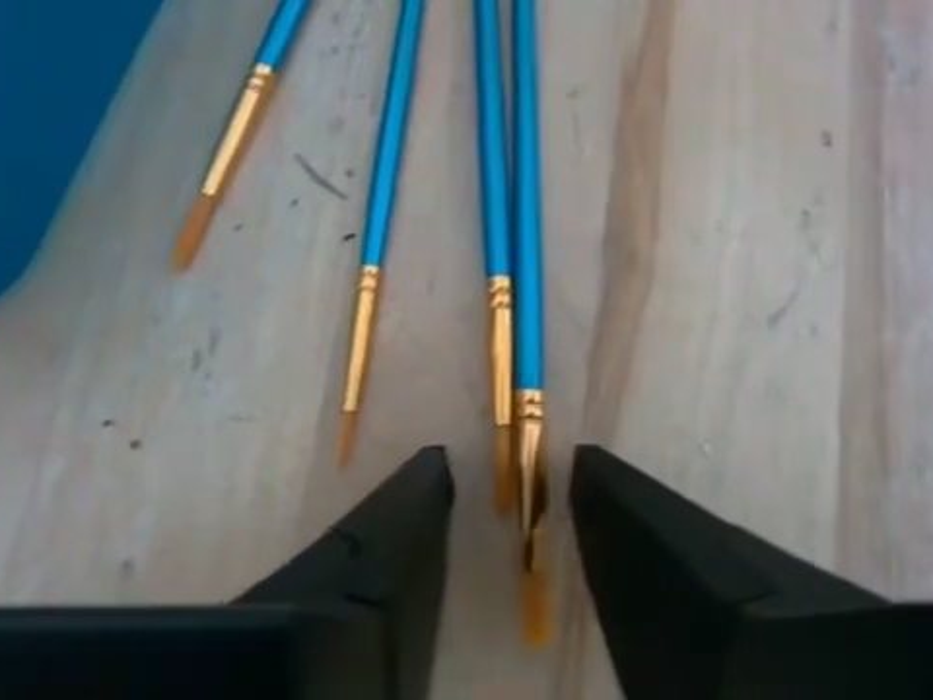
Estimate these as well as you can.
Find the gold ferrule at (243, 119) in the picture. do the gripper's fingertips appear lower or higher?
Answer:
lower
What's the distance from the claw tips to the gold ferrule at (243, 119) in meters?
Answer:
0.077 m
